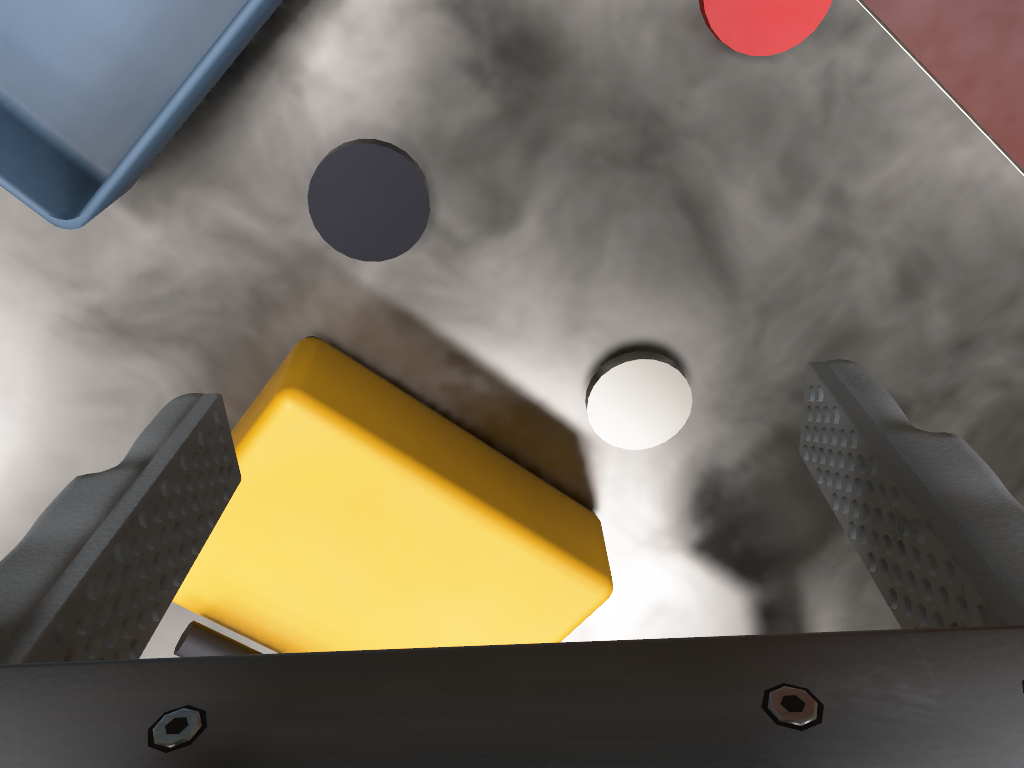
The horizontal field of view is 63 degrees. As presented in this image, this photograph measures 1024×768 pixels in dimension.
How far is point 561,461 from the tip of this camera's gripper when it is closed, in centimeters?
26.0

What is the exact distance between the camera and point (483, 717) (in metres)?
0.068

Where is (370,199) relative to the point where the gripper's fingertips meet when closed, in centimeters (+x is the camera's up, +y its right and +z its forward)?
(8.3, -5.8, 18.0)

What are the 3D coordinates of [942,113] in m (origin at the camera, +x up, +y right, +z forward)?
(0.111, 0.176, 0.343)

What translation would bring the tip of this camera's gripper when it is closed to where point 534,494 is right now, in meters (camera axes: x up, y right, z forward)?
(-0.045, 0.010, 0.238)

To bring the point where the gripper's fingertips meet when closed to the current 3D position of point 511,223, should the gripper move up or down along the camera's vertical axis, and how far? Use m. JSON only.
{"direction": "up", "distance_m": 0.076}

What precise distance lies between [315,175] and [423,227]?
48mm

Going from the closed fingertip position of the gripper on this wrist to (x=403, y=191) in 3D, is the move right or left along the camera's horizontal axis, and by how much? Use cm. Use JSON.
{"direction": "left", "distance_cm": 4.5}

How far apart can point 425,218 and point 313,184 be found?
0.047 meters

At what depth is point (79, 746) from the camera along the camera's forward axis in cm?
6.8

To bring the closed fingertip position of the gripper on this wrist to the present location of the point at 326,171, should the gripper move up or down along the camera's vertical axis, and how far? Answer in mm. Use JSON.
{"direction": "up", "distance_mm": 93}

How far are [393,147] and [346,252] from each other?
4.8cm

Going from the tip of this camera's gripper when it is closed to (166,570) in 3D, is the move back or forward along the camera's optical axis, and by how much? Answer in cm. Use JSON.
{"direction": "back", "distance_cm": 2.9}

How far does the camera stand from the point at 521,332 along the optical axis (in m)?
0.385

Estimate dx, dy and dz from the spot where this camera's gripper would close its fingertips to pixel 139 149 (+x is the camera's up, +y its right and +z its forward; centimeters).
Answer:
(8.9, -12.9, 12.6)

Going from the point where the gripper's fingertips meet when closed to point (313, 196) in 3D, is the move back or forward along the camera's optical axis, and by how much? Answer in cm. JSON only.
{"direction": "forward", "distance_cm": 17.9}

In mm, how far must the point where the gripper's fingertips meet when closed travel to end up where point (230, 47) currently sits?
193

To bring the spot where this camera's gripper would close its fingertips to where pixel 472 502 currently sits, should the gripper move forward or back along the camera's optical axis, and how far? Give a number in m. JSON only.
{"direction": "forward", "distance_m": 0.197}

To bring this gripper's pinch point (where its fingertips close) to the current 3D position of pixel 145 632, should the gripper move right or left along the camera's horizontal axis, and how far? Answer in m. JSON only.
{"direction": "left", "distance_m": 0.056}

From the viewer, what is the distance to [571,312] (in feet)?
1.250
